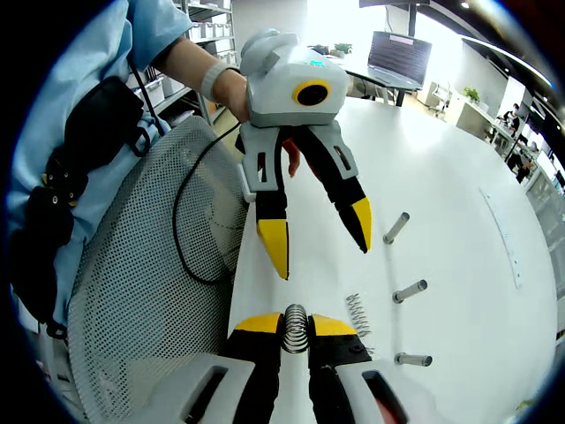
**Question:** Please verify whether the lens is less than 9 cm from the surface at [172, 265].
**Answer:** no

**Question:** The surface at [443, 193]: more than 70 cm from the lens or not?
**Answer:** no

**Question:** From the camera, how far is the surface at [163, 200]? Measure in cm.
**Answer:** roughly 18.6 cm

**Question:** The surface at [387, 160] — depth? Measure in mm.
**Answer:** roughly 339 mm

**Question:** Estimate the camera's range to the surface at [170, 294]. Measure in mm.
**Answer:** roughly 173 mm

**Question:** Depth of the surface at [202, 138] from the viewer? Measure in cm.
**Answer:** roughly 22.7 cm

